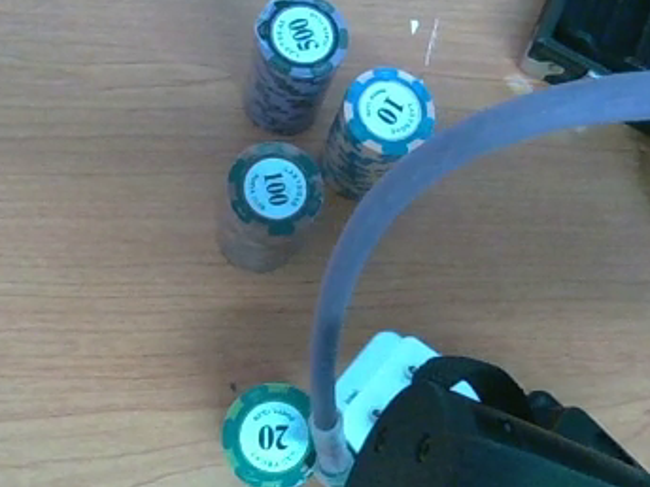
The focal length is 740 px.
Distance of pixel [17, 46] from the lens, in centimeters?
36.3 centimeters
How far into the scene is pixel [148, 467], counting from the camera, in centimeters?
33.1 centimeters
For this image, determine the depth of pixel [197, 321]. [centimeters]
34.9 centimeters
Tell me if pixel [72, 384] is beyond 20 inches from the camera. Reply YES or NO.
NO
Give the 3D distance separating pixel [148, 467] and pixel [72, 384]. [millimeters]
51 millimeters
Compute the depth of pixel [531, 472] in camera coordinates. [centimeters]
12.8 centimeters
